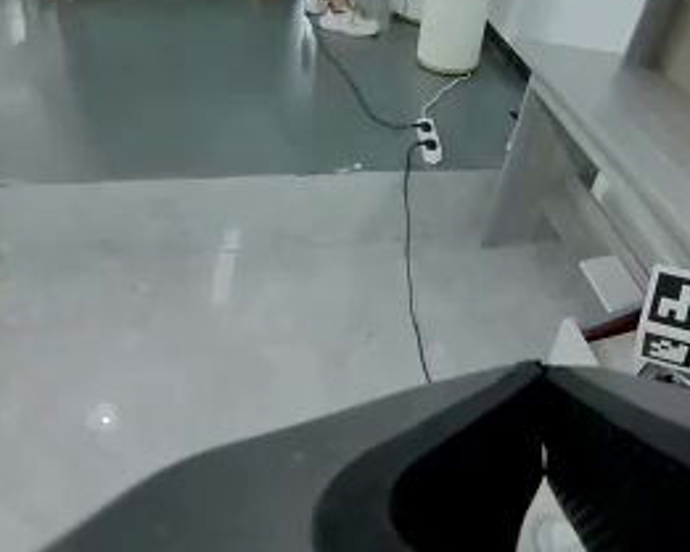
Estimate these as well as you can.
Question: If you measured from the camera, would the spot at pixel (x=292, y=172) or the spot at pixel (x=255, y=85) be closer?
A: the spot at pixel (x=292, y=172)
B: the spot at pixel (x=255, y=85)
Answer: A: the spot at pixel (x=292, y=172)

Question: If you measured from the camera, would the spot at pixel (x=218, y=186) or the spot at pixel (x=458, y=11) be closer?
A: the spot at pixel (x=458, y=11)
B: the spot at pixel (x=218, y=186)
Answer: B: the spot at pixel (x=218, y=186)

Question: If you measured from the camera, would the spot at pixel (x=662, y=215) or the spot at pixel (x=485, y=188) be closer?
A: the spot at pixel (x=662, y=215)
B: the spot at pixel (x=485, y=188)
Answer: A: the spot at pixel (x=662, y=215)

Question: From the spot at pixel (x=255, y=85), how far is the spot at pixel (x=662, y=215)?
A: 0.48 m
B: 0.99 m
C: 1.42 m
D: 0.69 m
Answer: C: 1.42 m

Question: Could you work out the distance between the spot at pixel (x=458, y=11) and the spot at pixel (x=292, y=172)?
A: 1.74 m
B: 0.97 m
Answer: B: 0.97 m

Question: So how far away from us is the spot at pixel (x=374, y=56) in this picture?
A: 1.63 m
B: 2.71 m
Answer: A: 1.63 m

